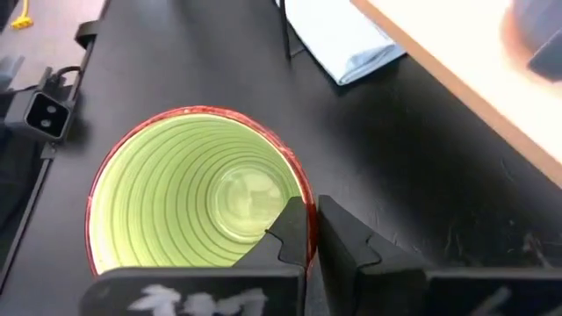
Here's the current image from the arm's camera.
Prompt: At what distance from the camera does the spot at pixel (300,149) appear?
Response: Around 306 millimeters.

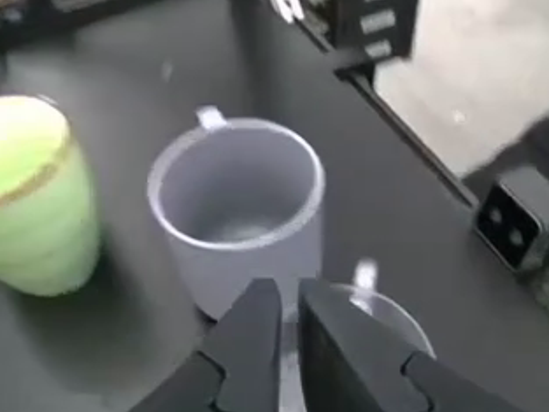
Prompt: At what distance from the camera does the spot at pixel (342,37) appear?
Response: Around 735 millimeters.

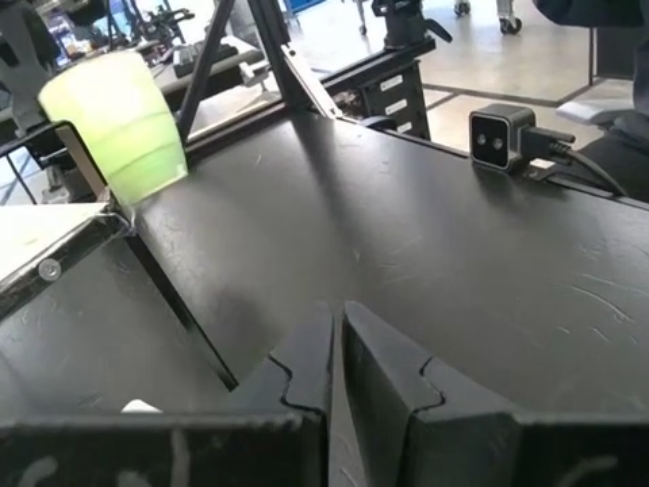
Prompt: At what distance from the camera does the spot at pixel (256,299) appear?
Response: Around 330 millimeters.

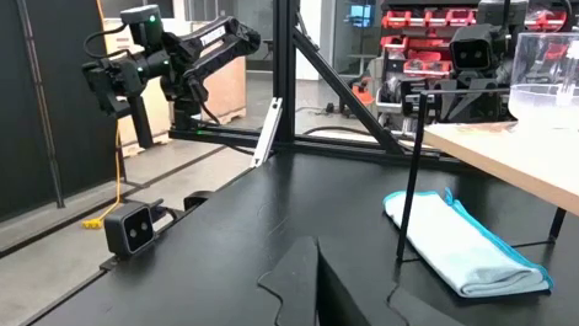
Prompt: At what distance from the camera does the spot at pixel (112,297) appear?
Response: Around 369 millimeters.

